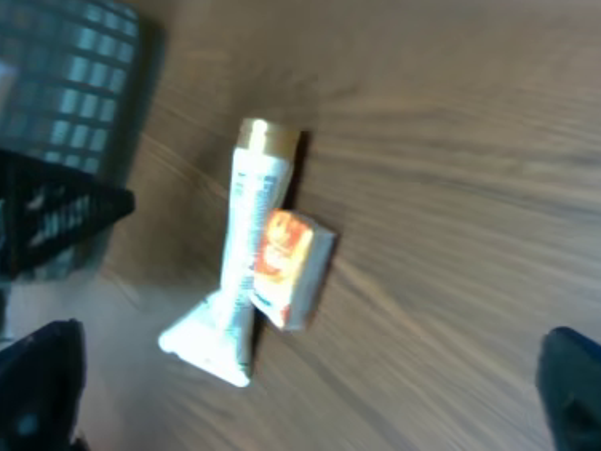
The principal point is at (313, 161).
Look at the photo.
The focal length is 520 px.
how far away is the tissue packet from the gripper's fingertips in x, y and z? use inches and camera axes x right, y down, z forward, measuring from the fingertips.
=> -0.6, 1.5, 10.1
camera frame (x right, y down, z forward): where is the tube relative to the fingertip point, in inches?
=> -2.2, 1.2, 11.1
